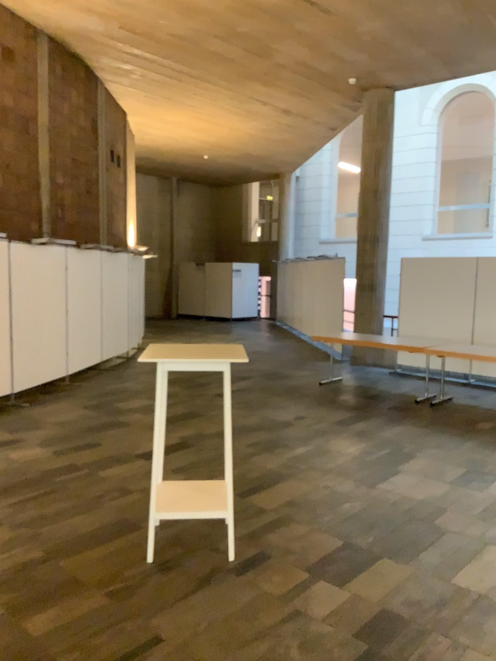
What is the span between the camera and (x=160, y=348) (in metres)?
3.17

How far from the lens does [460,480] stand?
4395mm

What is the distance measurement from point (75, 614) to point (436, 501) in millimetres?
2589

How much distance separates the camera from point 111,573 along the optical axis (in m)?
2.99

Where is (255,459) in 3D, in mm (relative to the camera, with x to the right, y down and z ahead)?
(76, 1174, 4770)

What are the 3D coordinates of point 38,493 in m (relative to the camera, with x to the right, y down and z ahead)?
(-1.50, 1.23, 4.00)

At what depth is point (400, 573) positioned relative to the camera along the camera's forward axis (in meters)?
3.06

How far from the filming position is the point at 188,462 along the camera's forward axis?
4.53m

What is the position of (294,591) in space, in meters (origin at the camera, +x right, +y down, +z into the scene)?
(0.25, 1.39, 2.86)

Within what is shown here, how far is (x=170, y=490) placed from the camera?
338 centimetres

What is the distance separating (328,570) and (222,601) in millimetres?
645

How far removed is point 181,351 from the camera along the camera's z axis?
319 cm

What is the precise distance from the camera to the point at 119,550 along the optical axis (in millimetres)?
3234

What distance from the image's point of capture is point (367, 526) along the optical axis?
3594 mm

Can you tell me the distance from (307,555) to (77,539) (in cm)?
138
